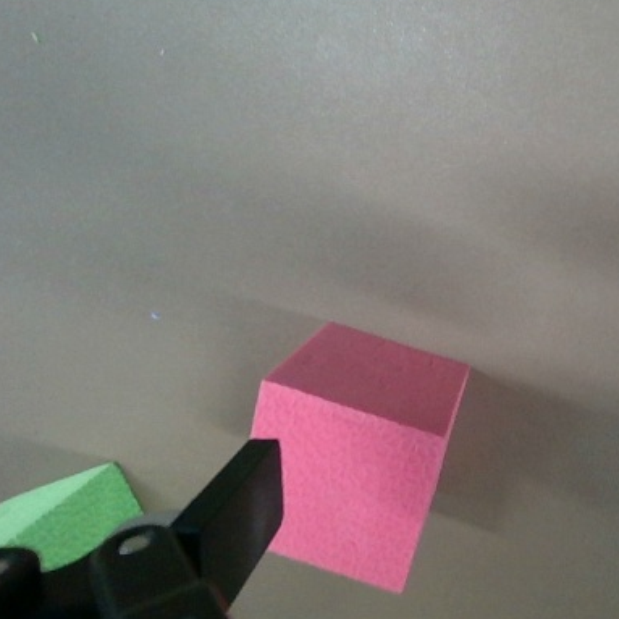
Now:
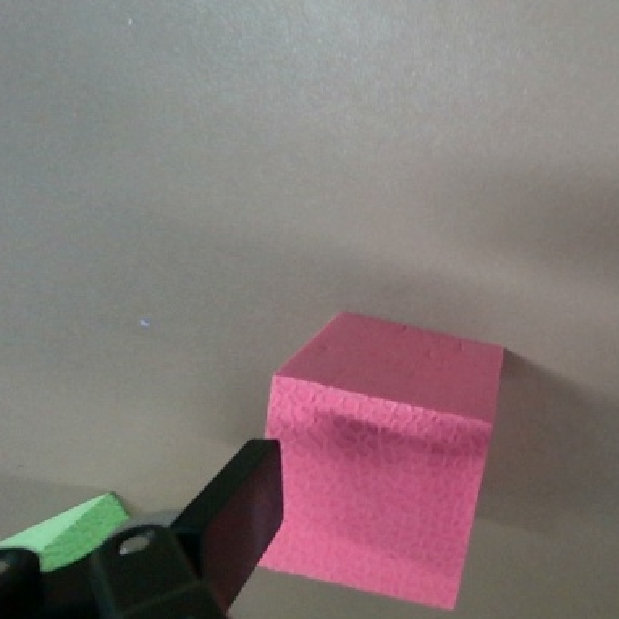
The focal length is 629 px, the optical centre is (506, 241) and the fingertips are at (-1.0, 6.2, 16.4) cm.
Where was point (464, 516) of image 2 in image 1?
[416, 514]
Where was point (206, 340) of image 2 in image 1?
[208, 336]
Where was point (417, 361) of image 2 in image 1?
[390, 374]
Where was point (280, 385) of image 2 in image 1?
[267, 389]
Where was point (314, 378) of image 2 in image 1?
[297, 386]
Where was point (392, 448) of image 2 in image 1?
[359, 451]
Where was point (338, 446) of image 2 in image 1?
[313, 446]
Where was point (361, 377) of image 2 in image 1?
[338, 387]
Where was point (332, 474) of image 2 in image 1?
[305, 468]
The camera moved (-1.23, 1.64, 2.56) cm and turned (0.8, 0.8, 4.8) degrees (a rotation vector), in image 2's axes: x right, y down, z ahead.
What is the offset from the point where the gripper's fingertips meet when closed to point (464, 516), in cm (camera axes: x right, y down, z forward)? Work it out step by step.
Same point in image 1: (416, 514)
Lens distortion: small
With the camera's turn undone = (416, 514) rotated by (-0.8, -0.8, -4.8) degrees = (430, 532)
Disparity in x = 430 - 464 = -34 px
Pixels from centre = 430 - 506 = -76 px
Depth = (focal length * move right - pixels from centre * move ahead) / disparity = (629 * (-1.23) - (-76) * 2.56) / (-34) = (-773.67 - (-194.56)) / (-34) = -579.11 / (-34) = 17.0 cm
Right of the camera = (x - centre x) * depth / focal length = (464 - 506) * 17.0 / 629 = -1.1 cm
Down from the camera = (y - centre y) * depth / focal length = (516 - 241) * 17.0 / 629 = 7.4 cm
Offset = (right, down, depth) - fingertips = (-1.1, 7.4, 17.0) - (-1.0, 6.2, 16.4) = (-0.1, 1.2, 0.6) cm
Between the fingers? maybe
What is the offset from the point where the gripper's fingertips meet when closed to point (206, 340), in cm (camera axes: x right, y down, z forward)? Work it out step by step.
Same point in image 1: (208, 336)
Lens distortion: small
With the camera's turn undone = (208, 336) rotated by (-0.8, -0.8, -4.8) degrees = (206, 371)
Disparity in y = 371 - 340 = 31 px
Pixels from centre = 371 - 241 = 130 px
Depth = (focal length * move down - pixels from centre * move ahead) / disparity = (629 * 1.64 - 130 * 2.56) / 31 = (1031.56 - 332.8) / 31 = 698.76 / 31 = 22.5 cm
Right of the camera = (x - centre x) * depth / focal length = (206 - 506) * 22.5 / 629 = -10.7 cm
Down from the camera = (y - centre y) * depth / focal length = (340 - 241) * 22.5 / 629 = 3.5 cm
Offset = (right, down, depth) - fingertips = (-10.7, 3.5, 22.5) - (-1.0, 6.2, 16.4) = (-9.7, -2.7, 6.1) cm
Between the fingers? no
